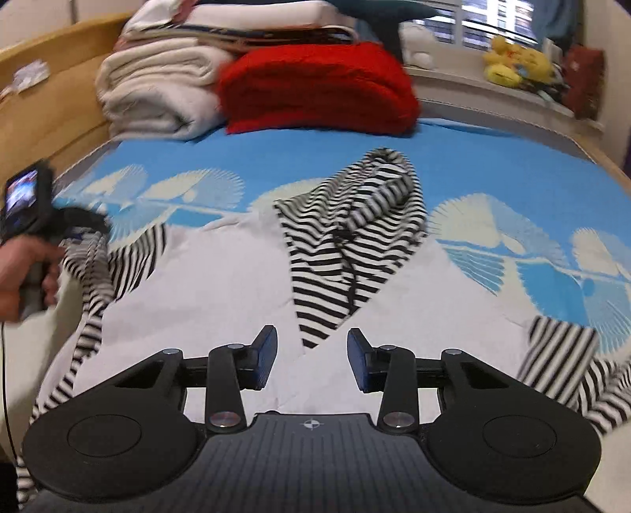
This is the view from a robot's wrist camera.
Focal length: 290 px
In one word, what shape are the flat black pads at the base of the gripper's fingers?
Round
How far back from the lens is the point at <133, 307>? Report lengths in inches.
12.5 inches
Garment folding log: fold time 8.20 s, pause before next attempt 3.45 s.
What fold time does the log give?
8.20 s
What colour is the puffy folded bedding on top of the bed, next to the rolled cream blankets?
The puffy folded bedding is red.
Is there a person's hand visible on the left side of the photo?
Yes, a hand holding a dark device is visible on the left.
